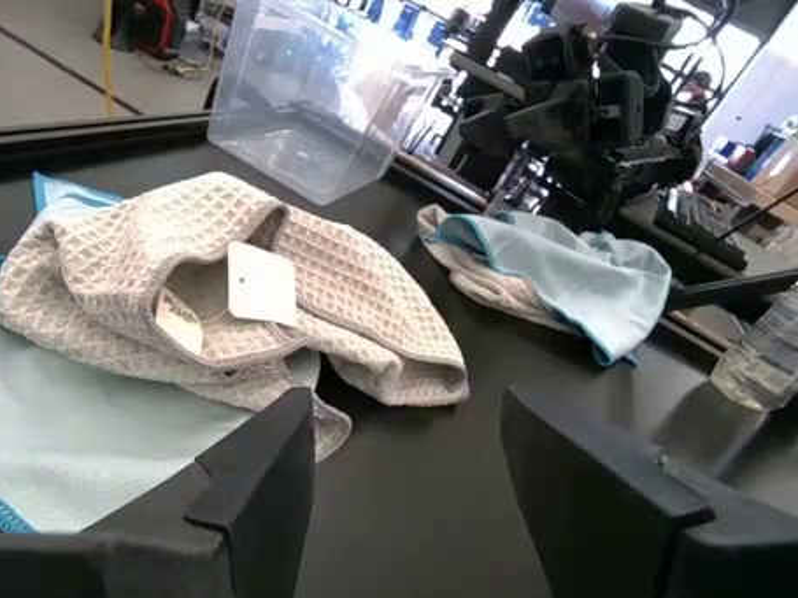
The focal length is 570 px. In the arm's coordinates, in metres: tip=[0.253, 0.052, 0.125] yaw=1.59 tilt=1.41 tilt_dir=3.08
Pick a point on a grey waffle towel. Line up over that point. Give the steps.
Grey waffle towel: at (227, 300)
Going straight down, the gripper lands: below the picture
Gap right in the picture ≈ -0.040 m
Gap up in the picture ≈ 0.138 m
Picture right, in the arm's axes = (cos(yaw), sin(yaw)) = (cos(1.59), sin(1.59)) = (-0.019, 1.000)
Picture up, in the arm's axes = (-sin(yaw), cos(yaw)) = (-1.000, -0.019)
Move = gap right × picture right + gap up × picture up = -0.040 × (-0.019, 1.000) + 0.138 × (-1.000, -0.019) = (-0.137, -0.043) m
New position = tip + move = (0.253, 0.052) + (-0.137, -0.043) = (0.116, 0.009) m
Length of the move = √((-0.137)² + (-0.043)²) = 0.144 m
Lined up already (within 0.02 m)? 0.144 ≥ 0.02, so no
